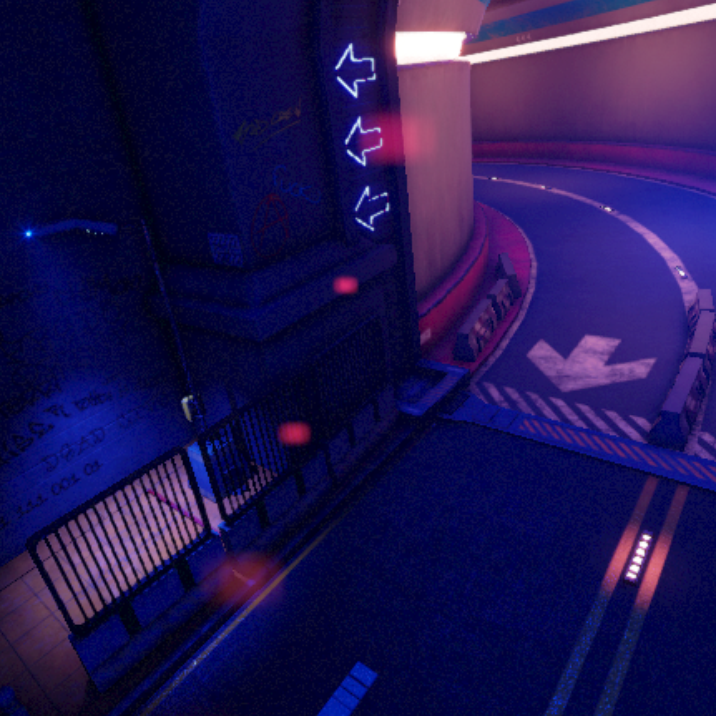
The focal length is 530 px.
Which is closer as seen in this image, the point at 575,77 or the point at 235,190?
the point at 235,190

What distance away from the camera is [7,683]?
25.8 feet

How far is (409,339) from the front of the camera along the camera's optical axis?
1446 centimetres

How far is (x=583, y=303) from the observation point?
18.0m

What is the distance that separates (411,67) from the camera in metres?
13.8

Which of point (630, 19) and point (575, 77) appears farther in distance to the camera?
point (575, 77)

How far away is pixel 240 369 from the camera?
1070cm

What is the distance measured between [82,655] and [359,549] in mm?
4643

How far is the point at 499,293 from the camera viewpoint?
17.1 m

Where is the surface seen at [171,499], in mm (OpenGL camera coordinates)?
(-4031, -3029, -11249)

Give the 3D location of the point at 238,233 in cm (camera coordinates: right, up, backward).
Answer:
(-221, 229, -955)

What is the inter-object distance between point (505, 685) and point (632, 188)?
100 feet

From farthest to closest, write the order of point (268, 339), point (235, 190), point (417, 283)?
point (417, 283) > point (268, 339) > point (235, 190)

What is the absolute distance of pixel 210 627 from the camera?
838 centimetres

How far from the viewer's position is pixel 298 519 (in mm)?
10142

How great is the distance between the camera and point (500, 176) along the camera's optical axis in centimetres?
3974

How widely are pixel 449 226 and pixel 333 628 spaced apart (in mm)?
13147

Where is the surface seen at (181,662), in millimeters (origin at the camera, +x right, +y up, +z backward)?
(-2711, -4635, -8039)

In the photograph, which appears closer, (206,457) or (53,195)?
(206,457)

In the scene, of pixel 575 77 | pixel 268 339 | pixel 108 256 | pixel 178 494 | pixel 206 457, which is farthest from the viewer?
pixel 575 77

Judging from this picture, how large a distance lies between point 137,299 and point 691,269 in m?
18.4

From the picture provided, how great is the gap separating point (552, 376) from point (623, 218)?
15.7 meters

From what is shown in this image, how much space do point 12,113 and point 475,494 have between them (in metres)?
10.9
